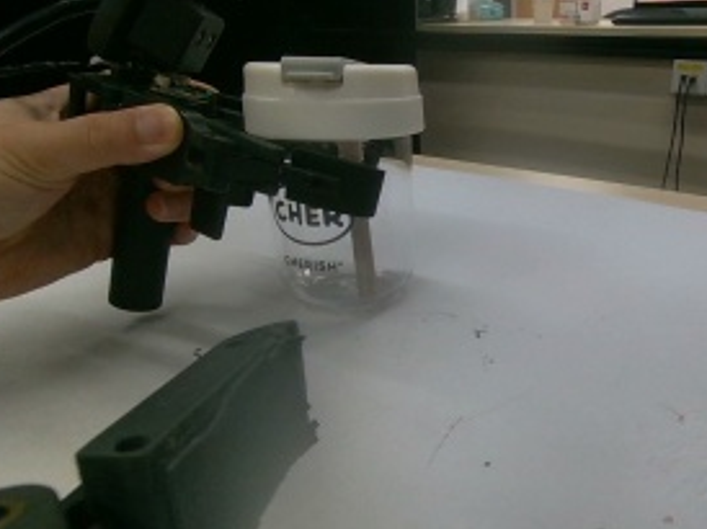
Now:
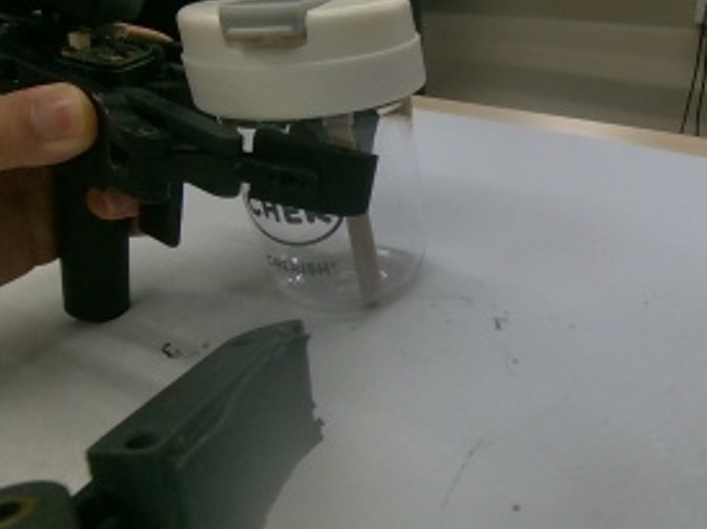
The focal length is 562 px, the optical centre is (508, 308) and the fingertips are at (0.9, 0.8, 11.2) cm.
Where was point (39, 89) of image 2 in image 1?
[142, 107]
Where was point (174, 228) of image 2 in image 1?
[220, 225]
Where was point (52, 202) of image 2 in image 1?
[115, 208]
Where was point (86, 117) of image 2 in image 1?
[176, 127]
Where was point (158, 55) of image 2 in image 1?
[213, 99]
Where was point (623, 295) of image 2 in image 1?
[586, 313]
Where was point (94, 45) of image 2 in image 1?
[171, 86]
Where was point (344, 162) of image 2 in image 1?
[360, 172]
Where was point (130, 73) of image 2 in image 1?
[200, 108]
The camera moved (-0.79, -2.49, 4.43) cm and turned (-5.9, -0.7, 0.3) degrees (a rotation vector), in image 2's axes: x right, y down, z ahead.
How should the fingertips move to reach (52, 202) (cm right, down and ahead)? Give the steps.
Match in image 1: (115, 208)
Lens distortion: small
With the camera's turn undone = (115, 208) rotated by (5.9, 0.7, -0.3) degrees = (115, 150)
Shift in x = 115 − 52 = 63 px
Pixels from centre = 115 − 508 = -393 px
Depth = (focal length × move right − pixels from centre × move ahead) / shift = (562 × (-0.79) − (-393) × 4.43) / 63 = (-443.98 − (-1740.99)) / 63 = 1297.01 / 63 = 20.6 cm
Right of the camera ≈ -16.9 cm
Down from the camera ≈ -3.9 cm
Offset = (right, down, depth) − fingertips = (-16.9, -3.9, 20.6) − (0.9, 0.8, 11.2) = (-17.8, -4.7, 9.4) cm
Would closing now pinch that exact spot? no
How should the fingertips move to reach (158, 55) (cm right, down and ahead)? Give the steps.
Match in image 1: (213, 99)
Lens distortion: small
With the camera's turn undone = (213, 99) rotated by (5.9, 0.7, -0.3) degrees = (207, 34)
Shift in x = 207 − 158 = 49 px
Pixels from centre = 207 − 508 = -301 px
Depth = (focal length × move right − pixels from centre × move ahead) / shift = (562 × (-0.79) − (-301) × 4.43) / 49 = (-443.98 − (-1333.43)) / 49 = 889.45 / 49 = 18.2 cm
Right of the camera = (x − centre x) × depth / focal length = (158 − 508) × 18.2 / 562 = -11.3 cm
Down from the camera = (y − centre y) × depth / focal length = (55 − 308) × 18.2 / 562 = -8.2 cm
Offset = (right, down, depth) − fingertips = (-11.3, -8.2, 18.2) − (0.9, 0.8, 11.2) = (-12.2, -9.0, 7.0) cm
Would closing now pinch that exact spot? no
